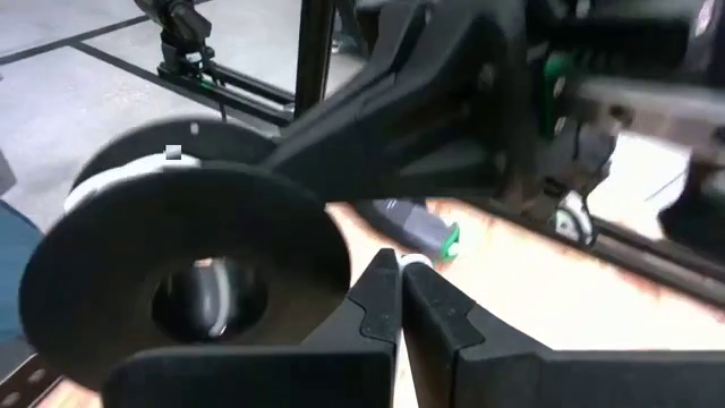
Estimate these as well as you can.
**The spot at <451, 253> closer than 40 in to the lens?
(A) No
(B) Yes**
B

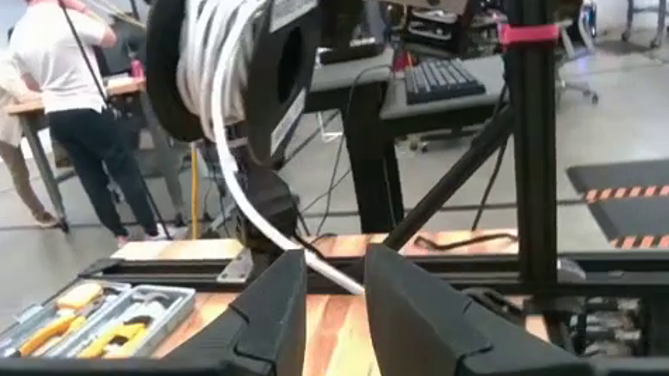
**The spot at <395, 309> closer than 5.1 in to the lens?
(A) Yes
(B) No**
A

